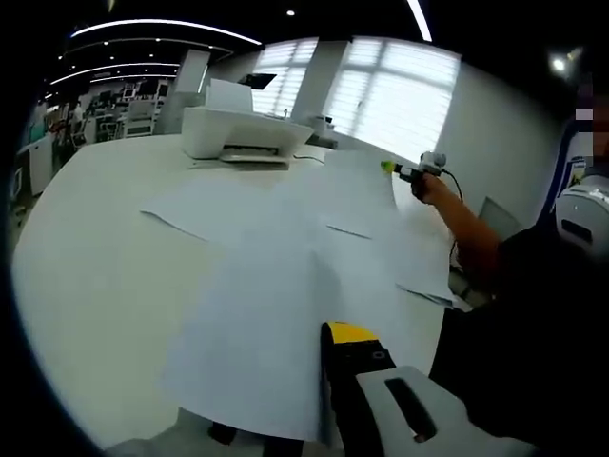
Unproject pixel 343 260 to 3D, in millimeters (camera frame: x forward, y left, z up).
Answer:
(271, -34, -44)

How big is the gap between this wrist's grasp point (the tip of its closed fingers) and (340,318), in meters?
0.072

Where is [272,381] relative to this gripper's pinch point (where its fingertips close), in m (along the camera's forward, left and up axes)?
(-0.015, 0.030, -0.058)

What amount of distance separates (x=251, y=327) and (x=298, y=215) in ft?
0.754

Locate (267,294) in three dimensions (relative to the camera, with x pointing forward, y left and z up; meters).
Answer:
(0.181, 0.048, -0.064)

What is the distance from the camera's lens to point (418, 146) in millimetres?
2092

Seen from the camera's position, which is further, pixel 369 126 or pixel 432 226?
pixel 369 126

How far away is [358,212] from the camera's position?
45.8 centimetres

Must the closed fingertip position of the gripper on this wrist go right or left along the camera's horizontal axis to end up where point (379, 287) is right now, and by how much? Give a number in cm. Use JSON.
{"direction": "right", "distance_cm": 8.1}

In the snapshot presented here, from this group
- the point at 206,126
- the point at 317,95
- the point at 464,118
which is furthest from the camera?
the point at 317,95

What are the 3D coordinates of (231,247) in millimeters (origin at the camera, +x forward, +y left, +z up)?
(222, 103, -22)

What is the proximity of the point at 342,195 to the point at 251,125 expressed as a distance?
330mm

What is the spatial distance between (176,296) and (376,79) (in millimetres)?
3049

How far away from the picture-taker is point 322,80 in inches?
100.70

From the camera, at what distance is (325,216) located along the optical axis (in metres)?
0.382

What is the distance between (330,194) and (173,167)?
411mm

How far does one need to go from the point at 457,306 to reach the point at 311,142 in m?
2.407

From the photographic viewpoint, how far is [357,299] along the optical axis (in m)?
0.212

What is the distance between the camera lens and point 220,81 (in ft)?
1.919

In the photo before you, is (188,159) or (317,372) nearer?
(317,372)

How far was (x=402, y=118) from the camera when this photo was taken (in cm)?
211.0

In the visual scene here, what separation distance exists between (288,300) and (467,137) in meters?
2.591

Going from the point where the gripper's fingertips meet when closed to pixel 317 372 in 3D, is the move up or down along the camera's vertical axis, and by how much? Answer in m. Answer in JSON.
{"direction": "down", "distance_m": 0.061}

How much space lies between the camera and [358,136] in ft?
8.243

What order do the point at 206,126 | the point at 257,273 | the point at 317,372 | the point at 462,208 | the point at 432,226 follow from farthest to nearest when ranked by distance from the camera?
the point at 432,226, the point at 462,208, the point at 206,126, the point at 257,273, the point at 317,372

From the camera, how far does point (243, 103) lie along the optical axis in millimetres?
690

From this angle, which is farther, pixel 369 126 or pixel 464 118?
pixel 369 126
